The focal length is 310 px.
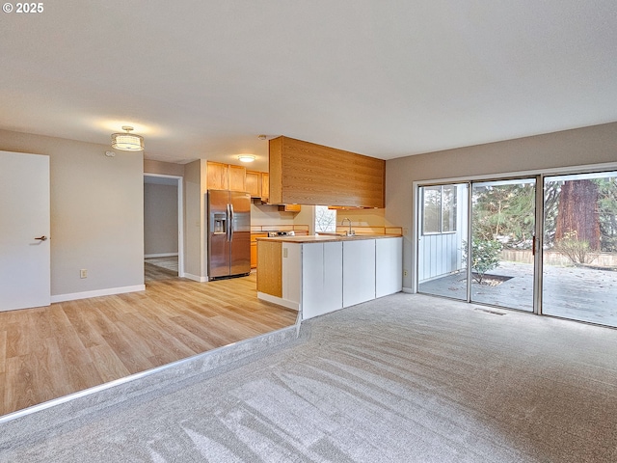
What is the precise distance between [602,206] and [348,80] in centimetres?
372

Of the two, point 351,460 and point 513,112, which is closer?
point 351,460

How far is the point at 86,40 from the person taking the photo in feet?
6.65

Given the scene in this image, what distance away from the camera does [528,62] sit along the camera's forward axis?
90.2 inches

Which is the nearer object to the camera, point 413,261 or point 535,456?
point 535,456

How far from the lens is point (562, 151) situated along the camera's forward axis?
13.1 feet

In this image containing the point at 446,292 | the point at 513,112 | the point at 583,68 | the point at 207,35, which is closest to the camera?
the point at 207,35

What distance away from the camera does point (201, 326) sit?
3.46 metres

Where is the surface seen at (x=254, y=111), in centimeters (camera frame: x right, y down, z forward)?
(-58, -128, 331)

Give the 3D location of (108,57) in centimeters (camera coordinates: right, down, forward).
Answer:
(-144, -125, 223)

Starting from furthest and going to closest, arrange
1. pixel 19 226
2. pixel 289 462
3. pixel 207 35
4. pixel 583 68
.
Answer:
pixel 19 226 > pixel 583 68 > pixel 207 35 > pixel 289 462

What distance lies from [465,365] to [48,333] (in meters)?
4.12

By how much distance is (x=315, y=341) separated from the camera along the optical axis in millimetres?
3324

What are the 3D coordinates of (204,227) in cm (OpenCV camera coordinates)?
(-205, -9, 612)

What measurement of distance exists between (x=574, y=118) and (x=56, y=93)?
17.6ft

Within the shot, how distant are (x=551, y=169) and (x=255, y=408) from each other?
4.52 meters

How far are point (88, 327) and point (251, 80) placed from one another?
10.2 feet

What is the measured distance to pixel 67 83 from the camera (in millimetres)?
2641

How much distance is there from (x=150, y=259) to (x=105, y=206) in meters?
5.27

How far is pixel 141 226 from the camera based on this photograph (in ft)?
17.0

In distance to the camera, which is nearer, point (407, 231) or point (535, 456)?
point (535, 456)

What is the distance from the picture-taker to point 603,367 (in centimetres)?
271

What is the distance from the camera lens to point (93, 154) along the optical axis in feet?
15.4
